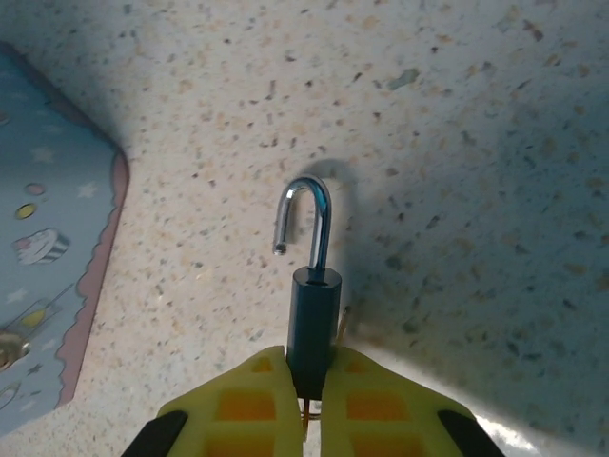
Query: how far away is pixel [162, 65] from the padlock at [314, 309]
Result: approx. 4.0 inches
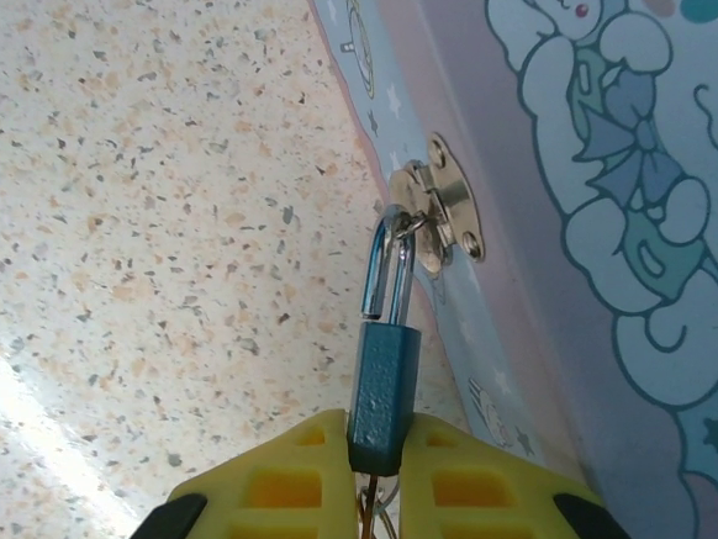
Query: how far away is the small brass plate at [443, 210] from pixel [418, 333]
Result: approx. 1.0 inches
